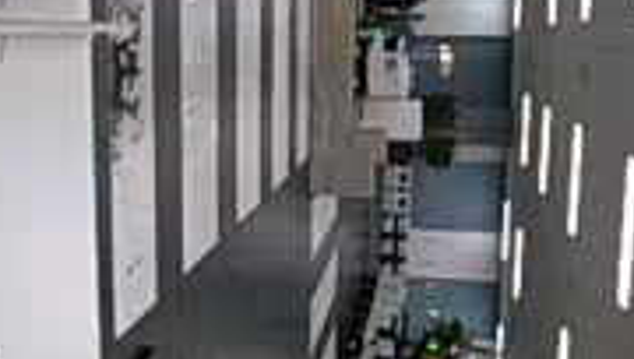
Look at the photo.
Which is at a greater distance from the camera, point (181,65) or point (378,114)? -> point (378,114)
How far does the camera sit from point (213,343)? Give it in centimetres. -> about 391 centimetres
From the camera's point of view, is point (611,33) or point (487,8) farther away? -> point (487,8)
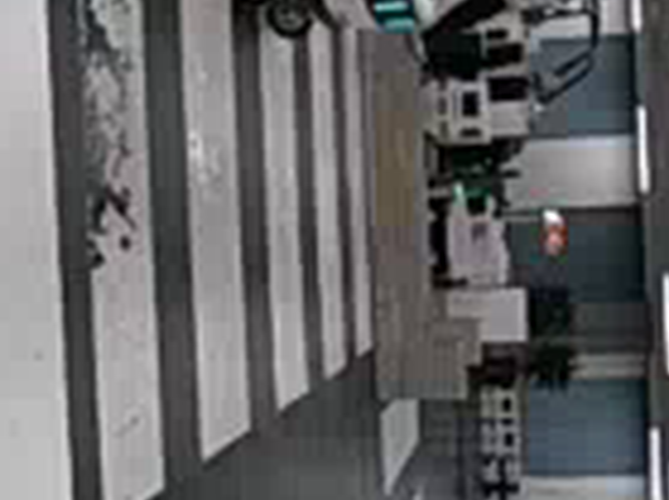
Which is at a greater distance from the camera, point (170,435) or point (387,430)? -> point (387,430)
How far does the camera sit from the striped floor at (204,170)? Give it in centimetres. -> about 336 centimetres
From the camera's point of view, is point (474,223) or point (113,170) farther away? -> point (474,223)
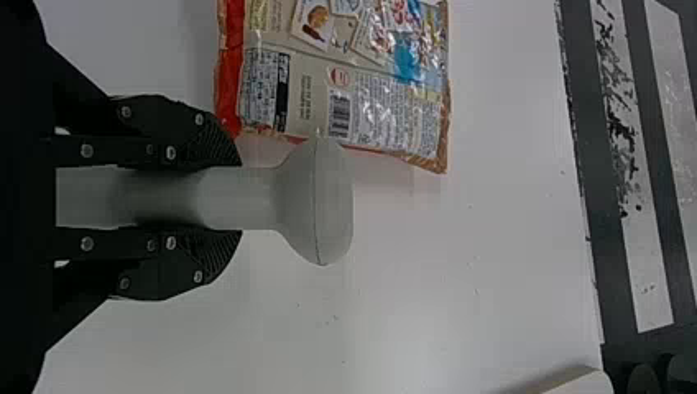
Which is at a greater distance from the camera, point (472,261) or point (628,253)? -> point (628,253)
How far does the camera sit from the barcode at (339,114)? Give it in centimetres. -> about 27 centimetres
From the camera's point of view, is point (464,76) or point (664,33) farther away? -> point (664,33)
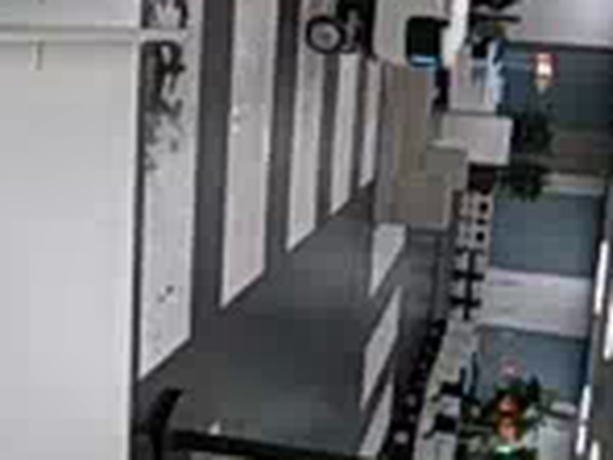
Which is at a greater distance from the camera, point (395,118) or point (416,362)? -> point (416,362)
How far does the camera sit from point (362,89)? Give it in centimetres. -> about 578 centimetres
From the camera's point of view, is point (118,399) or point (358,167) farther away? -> point (358,167)
